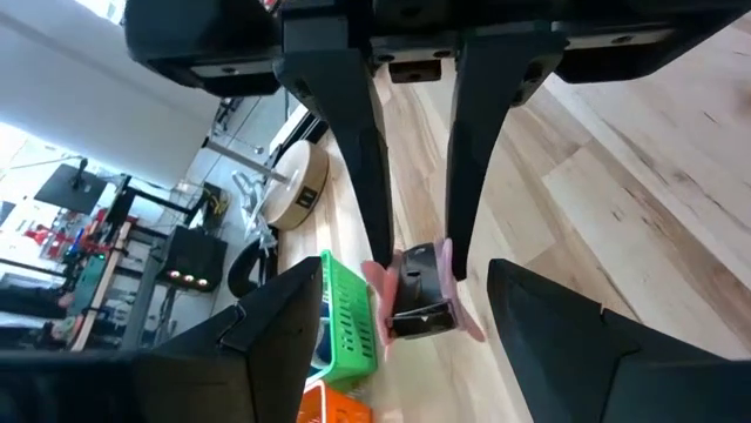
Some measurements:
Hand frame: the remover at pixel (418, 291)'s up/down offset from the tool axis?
0.1 cm down
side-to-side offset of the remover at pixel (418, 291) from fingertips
0.1 cm right
